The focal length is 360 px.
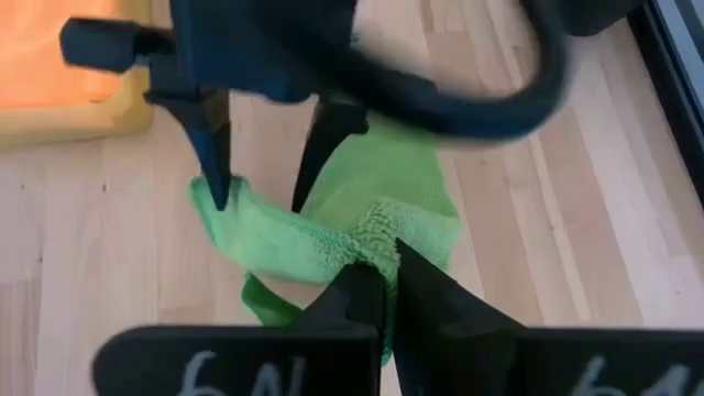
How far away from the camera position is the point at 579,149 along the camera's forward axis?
365 millimetres

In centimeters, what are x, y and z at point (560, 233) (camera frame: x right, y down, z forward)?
(20.2, 3.5, 34.1)

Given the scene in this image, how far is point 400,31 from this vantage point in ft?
1.27

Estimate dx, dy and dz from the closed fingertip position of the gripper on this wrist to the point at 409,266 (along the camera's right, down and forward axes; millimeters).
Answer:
(3, -2, -26)

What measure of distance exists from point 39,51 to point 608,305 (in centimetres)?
55.6

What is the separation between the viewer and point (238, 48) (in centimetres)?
12.6

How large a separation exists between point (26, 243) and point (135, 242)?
0.09m

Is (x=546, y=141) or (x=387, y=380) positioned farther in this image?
(x=546, y=141)

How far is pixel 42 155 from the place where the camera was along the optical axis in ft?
1.08

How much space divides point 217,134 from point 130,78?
0.538 ft

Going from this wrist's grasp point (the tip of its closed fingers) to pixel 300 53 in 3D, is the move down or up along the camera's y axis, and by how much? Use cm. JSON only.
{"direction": "up", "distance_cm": 6.9}

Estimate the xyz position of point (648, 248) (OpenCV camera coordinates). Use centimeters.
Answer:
(28.9, 4.9, 34.3)

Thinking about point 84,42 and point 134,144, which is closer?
point 84,42

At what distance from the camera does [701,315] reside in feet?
1.08

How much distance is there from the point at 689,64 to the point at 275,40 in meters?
0.47

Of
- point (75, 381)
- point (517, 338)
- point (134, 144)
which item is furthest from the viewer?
point (134, 144)

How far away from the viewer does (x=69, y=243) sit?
31.2 centimetres

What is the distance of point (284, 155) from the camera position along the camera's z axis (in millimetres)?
344

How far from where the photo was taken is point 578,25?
382 mm

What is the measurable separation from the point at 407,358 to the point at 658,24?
19.80 inches

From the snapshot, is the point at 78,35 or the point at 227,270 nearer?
the point at 78,35

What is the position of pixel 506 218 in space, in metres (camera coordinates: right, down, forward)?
(0.150, 0.020, 0.342)

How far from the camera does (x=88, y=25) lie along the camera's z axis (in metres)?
0.17

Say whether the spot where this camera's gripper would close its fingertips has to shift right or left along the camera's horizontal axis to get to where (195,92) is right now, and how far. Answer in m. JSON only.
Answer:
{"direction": "left", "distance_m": 0.090}

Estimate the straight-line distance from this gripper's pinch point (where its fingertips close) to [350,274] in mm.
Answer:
32

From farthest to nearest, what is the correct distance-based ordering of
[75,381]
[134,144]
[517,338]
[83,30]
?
[134,144] → [75,381] → [83,30] → [517,338]

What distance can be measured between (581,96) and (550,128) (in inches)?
2.21
